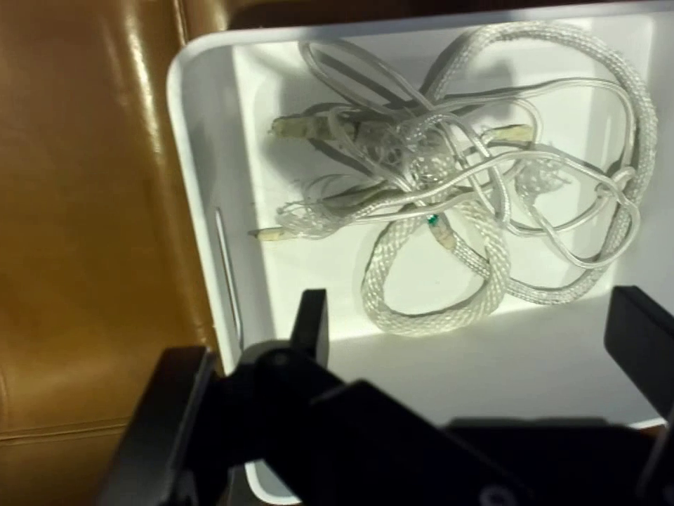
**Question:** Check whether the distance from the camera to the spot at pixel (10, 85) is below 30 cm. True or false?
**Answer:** False

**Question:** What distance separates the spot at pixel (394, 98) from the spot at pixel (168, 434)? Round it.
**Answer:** About 35 cm

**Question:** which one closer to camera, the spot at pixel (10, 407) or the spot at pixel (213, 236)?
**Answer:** The spot at pixel (213, 236)

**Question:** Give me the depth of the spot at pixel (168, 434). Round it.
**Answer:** About 9 cm

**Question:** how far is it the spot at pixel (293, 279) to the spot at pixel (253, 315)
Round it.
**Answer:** About 6 cm

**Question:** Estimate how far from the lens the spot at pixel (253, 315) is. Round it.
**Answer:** About 42 cm

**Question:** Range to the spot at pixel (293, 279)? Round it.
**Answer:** About 46 cm

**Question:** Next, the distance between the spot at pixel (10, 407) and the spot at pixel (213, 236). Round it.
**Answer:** About 33 cm

